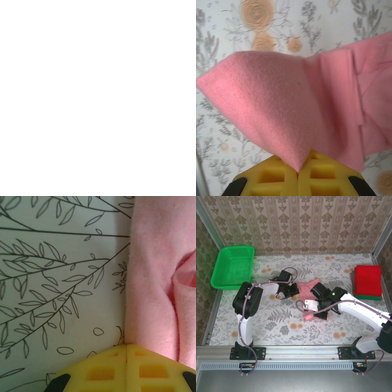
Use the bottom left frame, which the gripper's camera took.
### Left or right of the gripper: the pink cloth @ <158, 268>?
right

